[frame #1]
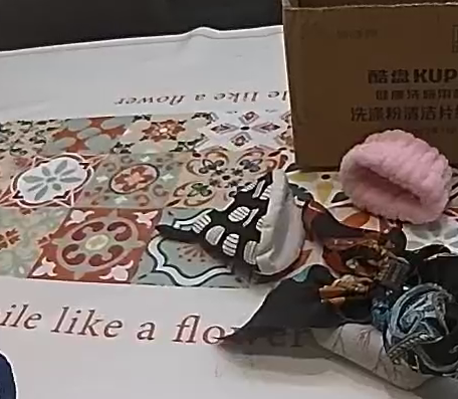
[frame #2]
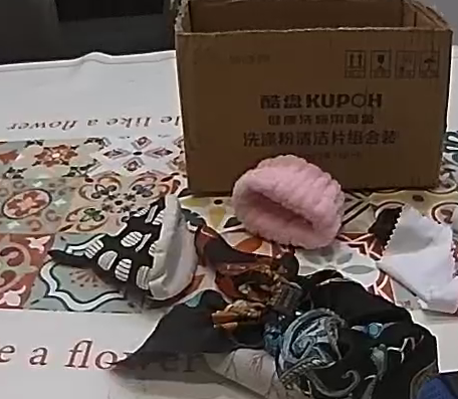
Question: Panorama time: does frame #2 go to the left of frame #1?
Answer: no

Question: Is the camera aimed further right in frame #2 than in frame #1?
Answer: yes

